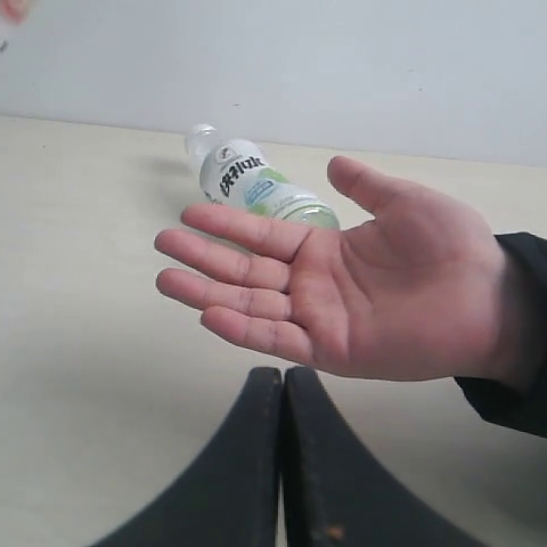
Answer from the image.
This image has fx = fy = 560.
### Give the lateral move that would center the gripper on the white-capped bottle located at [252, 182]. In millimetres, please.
I'd say 19 millimetres left.

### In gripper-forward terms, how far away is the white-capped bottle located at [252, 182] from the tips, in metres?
0.319 metres along the approach axis.

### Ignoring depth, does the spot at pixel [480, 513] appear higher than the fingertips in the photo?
No.

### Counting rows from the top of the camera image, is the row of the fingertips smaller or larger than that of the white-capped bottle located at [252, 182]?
The row number is larger for the fingertips.

